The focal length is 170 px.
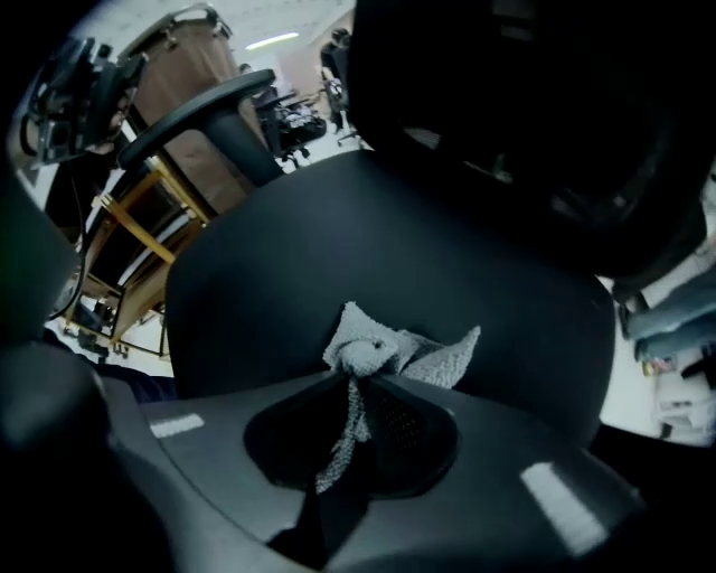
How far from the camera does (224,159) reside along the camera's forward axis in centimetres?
39.7

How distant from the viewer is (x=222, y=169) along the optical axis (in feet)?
1.355

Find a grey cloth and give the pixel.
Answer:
[386, 348]

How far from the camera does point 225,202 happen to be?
486 millimetres

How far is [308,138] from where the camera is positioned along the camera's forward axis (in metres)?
0.830

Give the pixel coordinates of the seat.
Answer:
(393,257)
